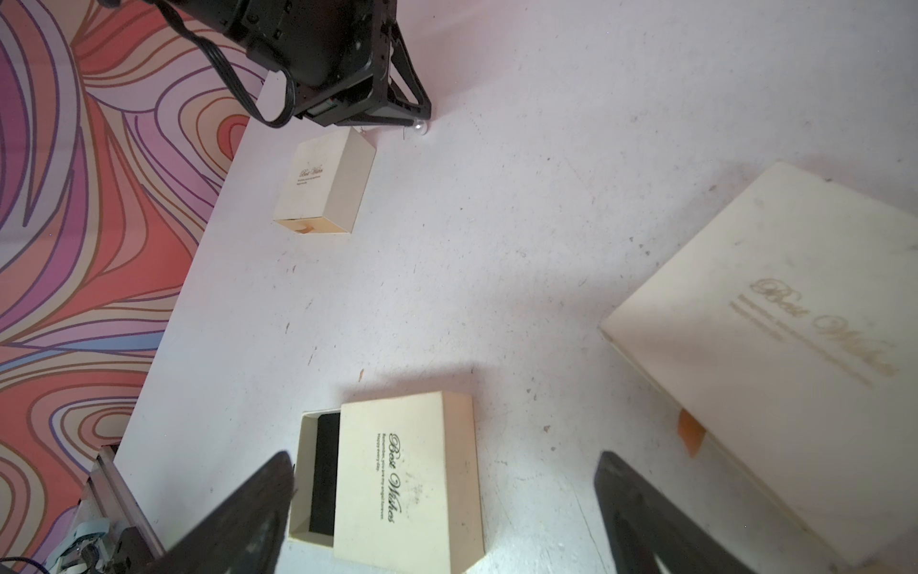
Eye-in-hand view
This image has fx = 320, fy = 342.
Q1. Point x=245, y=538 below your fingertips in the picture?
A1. yes

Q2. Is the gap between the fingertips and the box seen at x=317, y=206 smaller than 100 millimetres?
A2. no

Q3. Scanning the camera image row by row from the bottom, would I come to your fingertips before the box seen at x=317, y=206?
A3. yes

